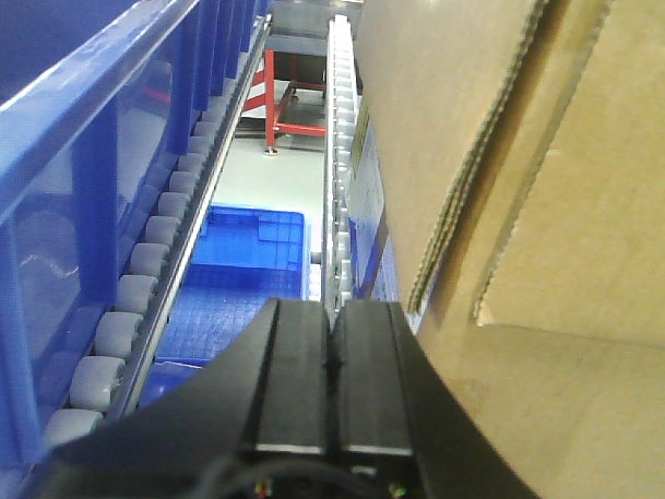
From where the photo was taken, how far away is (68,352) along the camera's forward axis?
0.949ft

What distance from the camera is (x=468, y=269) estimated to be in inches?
6.52

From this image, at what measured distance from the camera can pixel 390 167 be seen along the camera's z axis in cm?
24.6

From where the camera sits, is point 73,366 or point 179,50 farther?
point 179,50

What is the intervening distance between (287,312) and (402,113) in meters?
0.159

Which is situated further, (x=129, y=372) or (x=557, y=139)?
(x=129, y=372)

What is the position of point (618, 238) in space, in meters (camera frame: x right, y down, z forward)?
(0.081, -0.003, 0.157)

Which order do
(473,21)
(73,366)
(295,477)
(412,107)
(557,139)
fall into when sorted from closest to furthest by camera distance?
(295,477)
(557,139)
(473,21)
(412,107)
(73,366)

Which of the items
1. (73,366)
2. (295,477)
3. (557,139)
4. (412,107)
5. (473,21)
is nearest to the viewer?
(295,477)

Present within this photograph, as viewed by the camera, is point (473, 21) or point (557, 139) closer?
point (557, 139)

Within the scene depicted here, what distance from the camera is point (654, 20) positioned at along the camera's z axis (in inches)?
4.97

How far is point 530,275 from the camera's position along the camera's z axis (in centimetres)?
15.9

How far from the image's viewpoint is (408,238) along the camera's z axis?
0.655 ft

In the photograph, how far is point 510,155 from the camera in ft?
0.490

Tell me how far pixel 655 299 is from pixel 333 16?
0.935 metres

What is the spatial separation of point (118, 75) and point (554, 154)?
0.170 meters

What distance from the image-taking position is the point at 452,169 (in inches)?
6.55

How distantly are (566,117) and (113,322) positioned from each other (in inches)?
11.44

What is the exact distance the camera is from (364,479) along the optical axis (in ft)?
0.226

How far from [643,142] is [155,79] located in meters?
0.296

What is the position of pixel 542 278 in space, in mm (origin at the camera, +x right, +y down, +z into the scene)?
(61, 8, 160)

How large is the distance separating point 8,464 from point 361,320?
21.5 cm

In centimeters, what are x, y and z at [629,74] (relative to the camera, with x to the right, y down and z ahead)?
(7.3, -4.3, 13.3)
